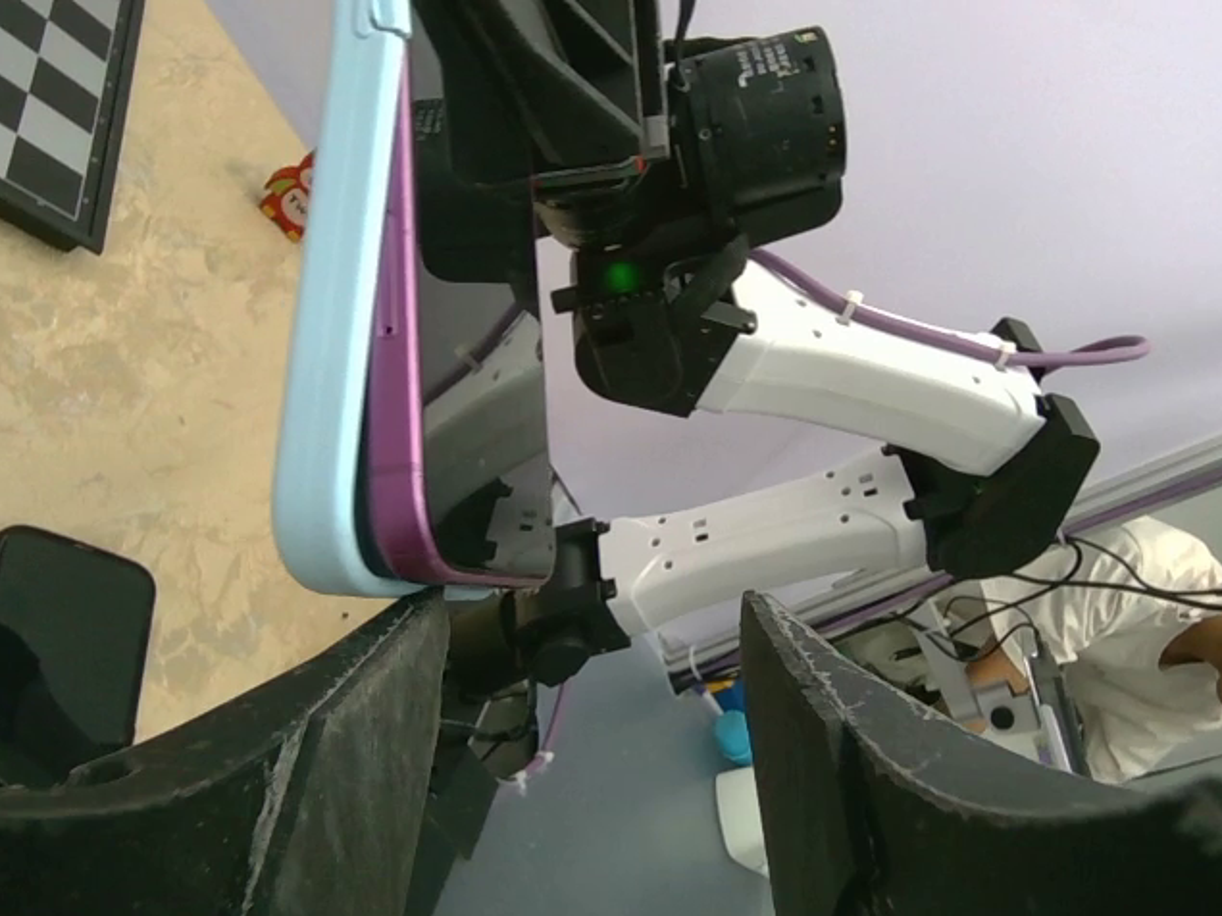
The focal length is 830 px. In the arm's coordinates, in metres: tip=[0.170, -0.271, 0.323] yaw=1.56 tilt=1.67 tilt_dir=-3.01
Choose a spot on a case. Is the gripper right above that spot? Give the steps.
Case: at (324, 347)
Going straight down, the gripper lands: left of the image
Gap right in the image ≈ -0.064 m, after correcting for the viewing angle (in raw pixels, the point is right of the landing spot)
Gap up in the image ≈ -0.003 m
Image right, in the arm's axes = (cos(yaw), sin(yaw)) = (cos(1.56), sin(1.56)) = (0.011, 1.000)
Image up, in the arm's axes = (-sin(yaw), cos(yaw)) = (-1.000, 0.011)
Move = gap right · image right + gap up · image up = -0.064 · (0.011, 1.000) + (-0.003) · (-1.000, 0.011) = (0.002, -0.064) m
New position = tip + move = (0.170, -0.271) + (0.002, -0.064) = (0.172, -0.335) m
Length of the move = √(0.002² + (-0.064)²) = 0.064 m
Lined up (within 0.02 m)? 0.064 ≥ 0.02, so no
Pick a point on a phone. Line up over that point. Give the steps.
Phone: at (395, 385)
Going straight down, the gripper lands: left of the image
Gap right in the image ≈ -0.055 m, after correcting for the viewing angle (in raw pixels, the point is right of the landing spot)
Gap up in the image ≈ -0.005 m
Image right, in the arm's axes = (cos(yaw), sin(yaw)) = (cos(1.56), sin(1.56)) = (0.011, 1.000)
Image up, in the arm's axes = (-sin(yaw), cos(yaw)) = (-1.000, 0.011)
Move = gap right · image right + gap up · image up = -0.055 · (0.011, 1.000) + (-0.005) · (-1.000, 0.011) = (0.004, -0.055) m
New position = tip + move = (0.170, -0.271) + (0.004, -0.055) = (0.174, -0.326) m
Length of the move = √(0.004² + (-0.055)²) = 0.055 m
Lined up before the move (within 0.02 m)? 0.055 ≥ 0.02, so no
